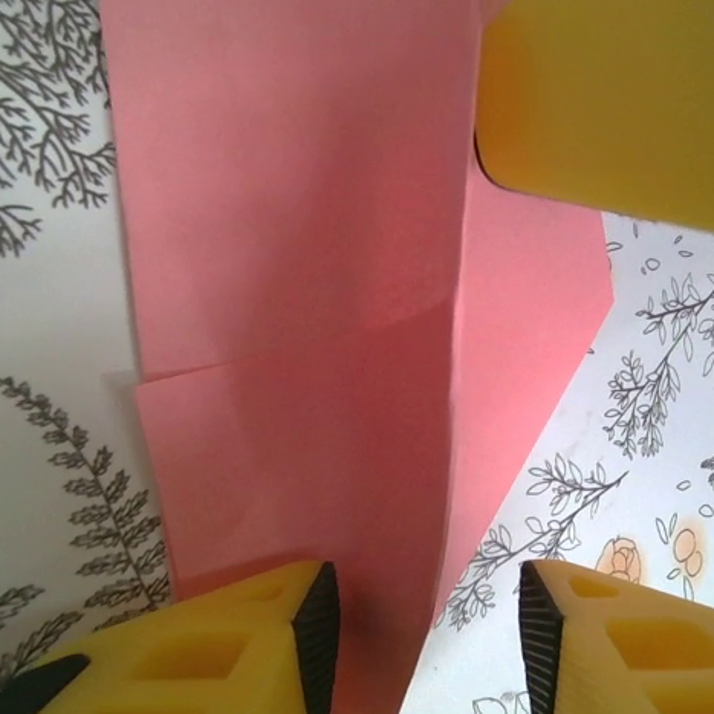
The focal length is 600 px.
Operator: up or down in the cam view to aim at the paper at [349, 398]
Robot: Up.
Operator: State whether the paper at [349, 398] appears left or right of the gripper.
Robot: Left.
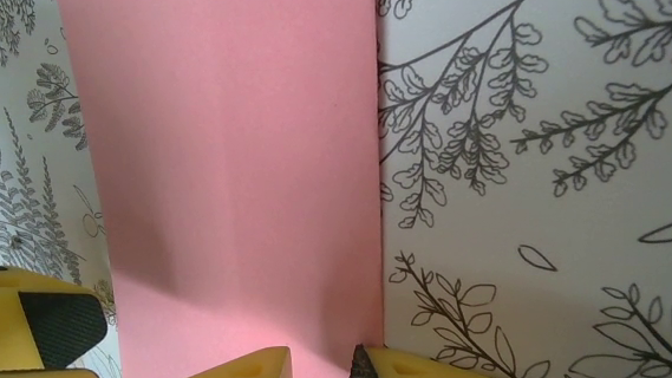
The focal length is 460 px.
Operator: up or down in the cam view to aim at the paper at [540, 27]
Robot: Up.
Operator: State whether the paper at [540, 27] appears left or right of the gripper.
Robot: Right.
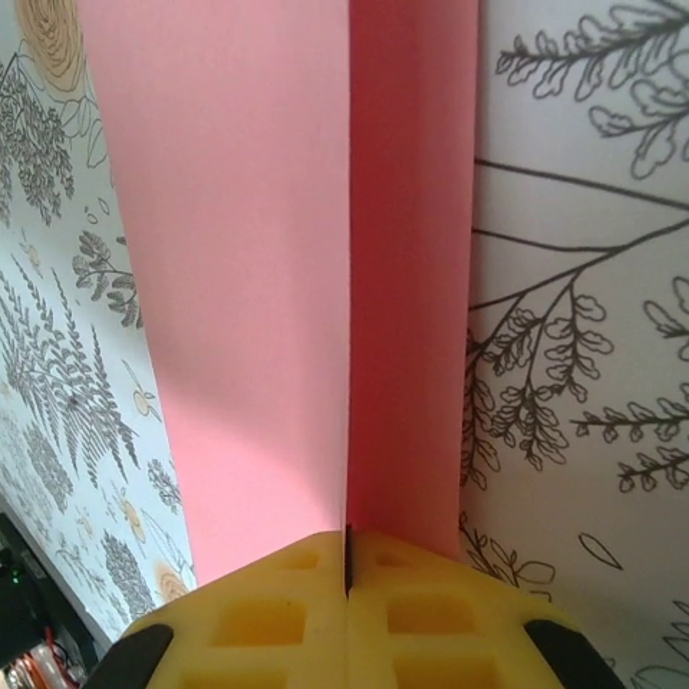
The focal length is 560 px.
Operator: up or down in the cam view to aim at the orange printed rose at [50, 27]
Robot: Up.
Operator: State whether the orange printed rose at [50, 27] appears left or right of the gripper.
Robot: Left.
